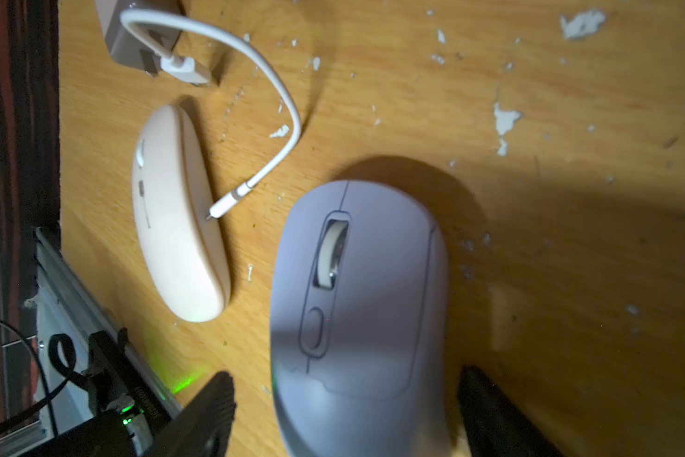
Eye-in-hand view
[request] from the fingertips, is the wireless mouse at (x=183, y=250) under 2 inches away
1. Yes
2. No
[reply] 2. No
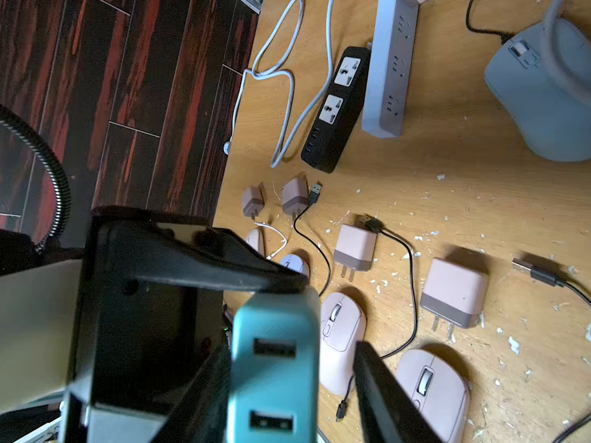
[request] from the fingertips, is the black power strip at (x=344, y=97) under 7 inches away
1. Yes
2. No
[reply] 2. No
